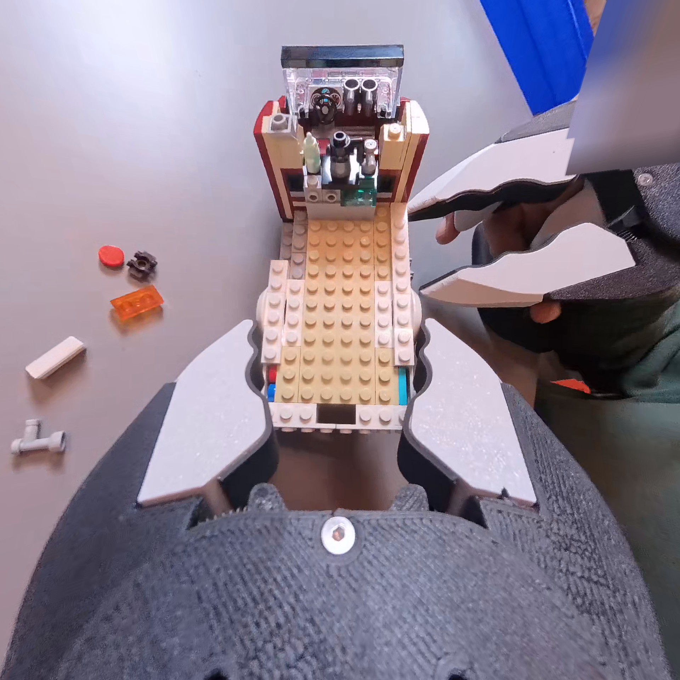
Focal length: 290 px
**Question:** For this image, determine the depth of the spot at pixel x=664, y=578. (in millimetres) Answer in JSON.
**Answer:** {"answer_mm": 190}

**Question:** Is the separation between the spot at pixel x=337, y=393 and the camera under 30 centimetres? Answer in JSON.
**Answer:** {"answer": true}

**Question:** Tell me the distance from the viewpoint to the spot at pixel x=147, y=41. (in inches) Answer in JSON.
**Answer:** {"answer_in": 5.2}

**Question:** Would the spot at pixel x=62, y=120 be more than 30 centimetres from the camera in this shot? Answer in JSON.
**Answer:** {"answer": false}

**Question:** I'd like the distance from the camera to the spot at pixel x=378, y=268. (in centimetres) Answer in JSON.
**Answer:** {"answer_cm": 13.2}

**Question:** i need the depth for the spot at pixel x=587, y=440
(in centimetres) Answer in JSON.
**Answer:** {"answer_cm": 26.5}

